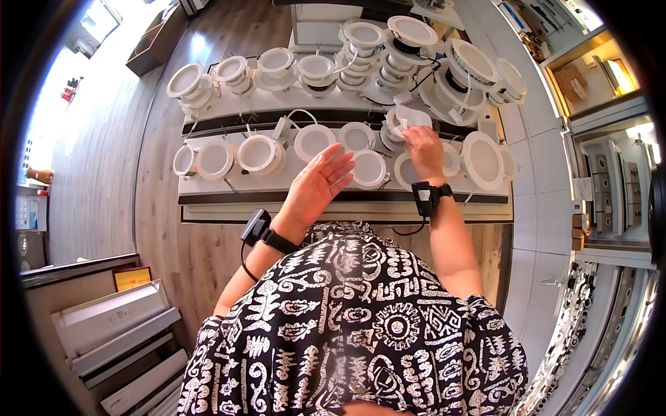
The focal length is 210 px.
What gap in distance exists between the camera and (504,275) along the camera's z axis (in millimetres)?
1550

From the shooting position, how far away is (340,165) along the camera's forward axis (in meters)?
0.37

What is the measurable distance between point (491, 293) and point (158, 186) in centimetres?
292.8

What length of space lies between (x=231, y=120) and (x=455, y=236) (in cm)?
60.4

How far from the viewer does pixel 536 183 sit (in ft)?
3.91

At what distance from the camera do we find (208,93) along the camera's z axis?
464 millimetres

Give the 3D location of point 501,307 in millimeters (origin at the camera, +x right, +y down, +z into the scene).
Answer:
(1640, 924, 1551)

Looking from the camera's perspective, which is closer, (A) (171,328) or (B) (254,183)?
(B) (254,183)

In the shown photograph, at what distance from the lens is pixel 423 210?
39.7 centimetres

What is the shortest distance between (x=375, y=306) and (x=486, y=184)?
49.7 centimetres

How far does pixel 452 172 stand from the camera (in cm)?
48.1

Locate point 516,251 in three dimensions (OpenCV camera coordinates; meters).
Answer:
(1.591, 0.311, 1.412)

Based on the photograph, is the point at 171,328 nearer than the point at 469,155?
No

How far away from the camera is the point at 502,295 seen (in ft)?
5.01

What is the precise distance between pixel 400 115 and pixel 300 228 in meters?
0.34

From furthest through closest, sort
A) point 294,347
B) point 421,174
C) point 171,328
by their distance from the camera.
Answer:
point 171,328 → point 421,174 → point 294,347

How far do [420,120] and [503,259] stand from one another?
1.82 metres

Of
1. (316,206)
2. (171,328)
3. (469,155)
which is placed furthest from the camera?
(171,328)

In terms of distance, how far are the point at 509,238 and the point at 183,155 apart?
233.7cm

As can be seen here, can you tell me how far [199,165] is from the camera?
381 millimetres

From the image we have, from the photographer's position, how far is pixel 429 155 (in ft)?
1.29

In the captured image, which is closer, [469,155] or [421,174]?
[421,174]

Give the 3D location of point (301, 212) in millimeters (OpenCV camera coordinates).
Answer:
(-63, -7, 349)
